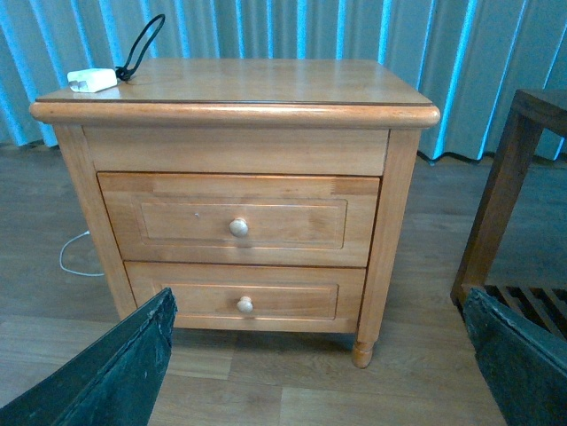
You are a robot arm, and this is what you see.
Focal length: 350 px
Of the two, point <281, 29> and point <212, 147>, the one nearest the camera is point <212, 147>.
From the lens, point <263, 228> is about 0.51 m away.
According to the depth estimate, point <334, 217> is 0.50 m from the camera.
